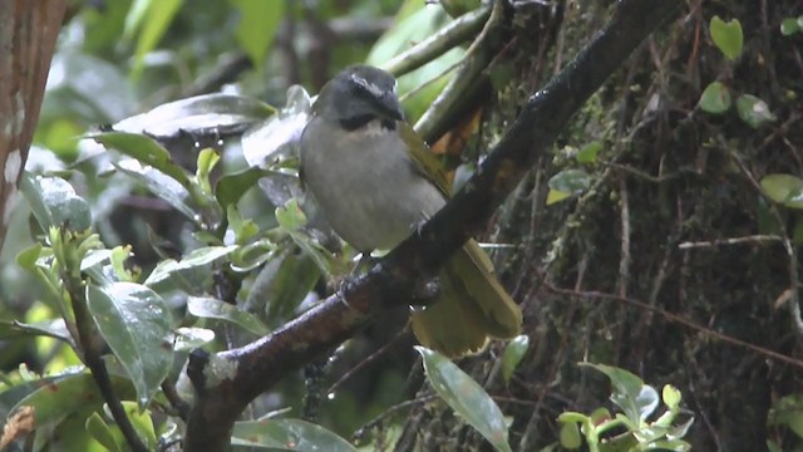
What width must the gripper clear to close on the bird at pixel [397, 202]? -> 68 mm.
